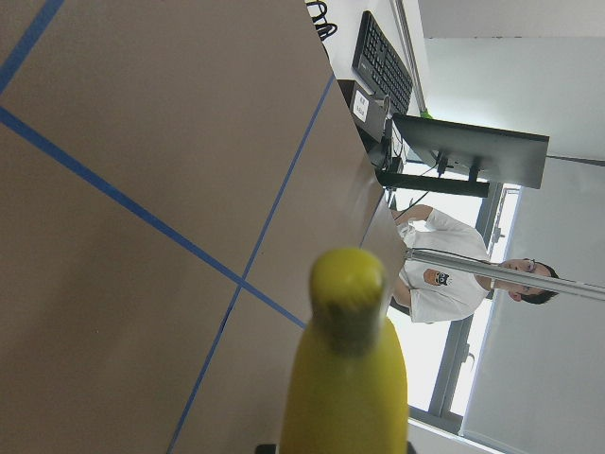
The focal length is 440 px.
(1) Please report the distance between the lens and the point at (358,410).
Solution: 0.113 m.
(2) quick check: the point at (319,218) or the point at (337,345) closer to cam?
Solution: Going with the point at (337,345).
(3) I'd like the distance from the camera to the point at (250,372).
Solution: Depth: 0.707 m.
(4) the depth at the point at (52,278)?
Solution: About 0.384 m from the camera.
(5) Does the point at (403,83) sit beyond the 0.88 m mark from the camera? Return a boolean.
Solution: True
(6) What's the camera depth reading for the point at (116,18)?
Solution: Roughly 0.389 m.
